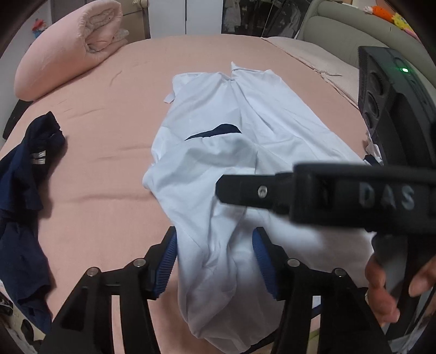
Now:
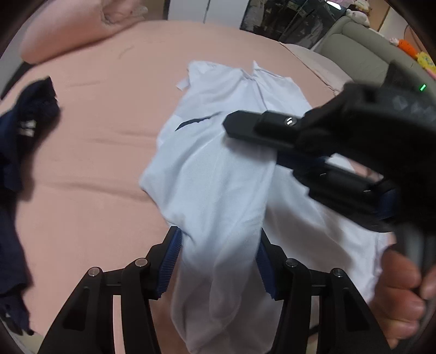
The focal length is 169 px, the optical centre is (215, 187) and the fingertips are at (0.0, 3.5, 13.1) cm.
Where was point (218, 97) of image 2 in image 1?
[200, 102]
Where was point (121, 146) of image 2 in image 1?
[123, 159]
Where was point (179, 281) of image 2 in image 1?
[181, 275]
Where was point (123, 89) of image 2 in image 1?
[118, 112]
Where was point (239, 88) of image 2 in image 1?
[219, 90]
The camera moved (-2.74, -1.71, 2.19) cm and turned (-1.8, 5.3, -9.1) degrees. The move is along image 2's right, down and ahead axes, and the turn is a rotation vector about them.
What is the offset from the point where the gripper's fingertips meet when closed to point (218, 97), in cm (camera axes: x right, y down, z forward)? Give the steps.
In image 1: (200, 102)
Lens distortion: large, but it has little effect on this depth
With the camera's turn undone = (200, 102) rotated by (1.8, -5.3, 9.1) degrees = (198, 92)
Disparity in x = 198 - 218 = -20 px
Pixels from centre = 198 - 215 = -17 px
Depth = (focal length × move right - pixels from centre × move ahead) / disparity = (169 × (-2.74) - (-17) × 2.19) / (-20) = (-463.06 - (-37.23)) / (-20) = -425.83 / (-20) = 21.3 cm
Right of the camera ≈ 0.4 cm
Down from the camera ≈ -12.6 cm
Offset = (right, down, depth) - fingertips = (0.4, -12.6, 21.3) - (0.0, 3.5, 13.1) = (0.4, -16.1, 8.2) cm
Between the fingers? no
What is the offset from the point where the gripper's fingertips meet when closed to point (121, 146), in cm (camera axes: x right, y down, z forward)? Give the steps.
In image 1: (123, 159)
Lens distortion: large, but it has little effect on this depth
With the camera's turn undone = (123, 159) rotated by (1.8, -5.3, 9.1) degrees = (107, 135)
Disparity in x = 107 - 121 = -14 px
Pixels from centre = 107 - 215 = -108 px
Depth = (focal length × move right - pixels from centre × move ahead) / disparity = (169 × (-2.74) - (-108) × 2.19) / (-14) = (-463.06 - (-236.52)) / (-14) = -226.54 / (-14) = 16.2 cm
Right of the camera ≈ -10.4 cm
Down from the camera ≈ -4.5 cm
Offset = (right, down, depth) - fingertips = (-10.4, -4.5, 16.2) - (0.0, 3.5, 13.1) = (-10.4, -8.0, 3.1) cm
Between the fingers? no
